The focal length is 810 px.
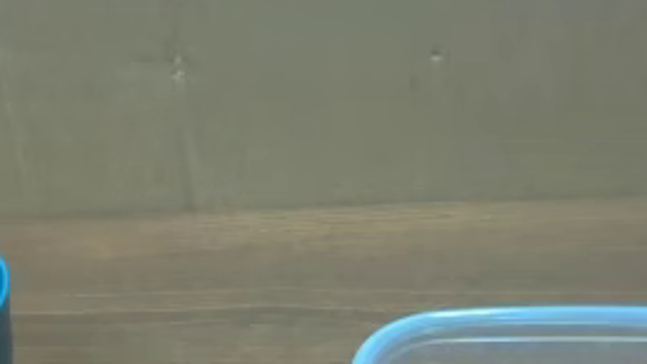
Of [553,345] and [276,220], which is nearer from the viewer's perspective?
[553,345]

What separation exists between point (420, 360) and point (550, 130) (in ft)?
1.034

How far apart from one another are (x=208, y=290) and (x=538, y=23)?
291 mm

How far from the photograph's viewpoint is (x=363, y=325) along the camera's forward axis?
479 mm

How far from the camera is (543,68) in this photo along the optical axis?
1.940ft

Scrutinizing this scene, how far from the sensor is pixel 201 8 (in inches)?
23.52

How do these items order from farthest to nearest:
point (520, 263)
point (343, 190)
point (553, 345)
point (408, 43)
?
point (343, 190) → point (408, 43) → point (520, 263) → point (553, 345)

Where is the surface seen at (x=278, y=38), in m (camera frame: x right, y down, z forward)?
(-0.034, -0.105, 0.600)

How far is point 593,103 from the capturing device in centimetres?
59.7

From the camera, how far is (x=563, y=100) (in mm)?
598

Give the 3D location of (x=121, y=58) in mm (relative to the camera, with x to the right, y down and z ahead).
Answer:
(-156, -95, 616)

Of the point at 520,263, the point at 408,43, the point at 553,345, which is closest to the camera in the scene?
the point at 553,345

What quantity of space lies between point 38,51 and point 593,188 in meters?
0.433

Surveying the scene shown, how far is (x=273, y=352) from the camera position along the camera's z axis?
17.95 inches

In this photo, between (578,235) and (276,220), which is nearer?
(578,235)

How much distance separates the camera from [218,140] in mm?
632

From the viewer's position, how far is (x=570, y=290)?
0.501 m

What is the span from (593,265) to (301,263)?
0.616 feet

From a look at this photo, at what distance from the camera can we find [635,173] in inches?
24.11

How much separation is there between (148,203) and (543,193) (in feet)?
1.013

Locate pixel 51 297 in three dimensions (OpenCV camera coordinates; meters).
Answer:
(-0.186, 0.079, 0.534)

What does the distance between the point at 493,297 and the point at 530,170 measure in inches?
6.03

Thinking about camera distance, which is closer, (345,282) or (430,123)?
(345,282)
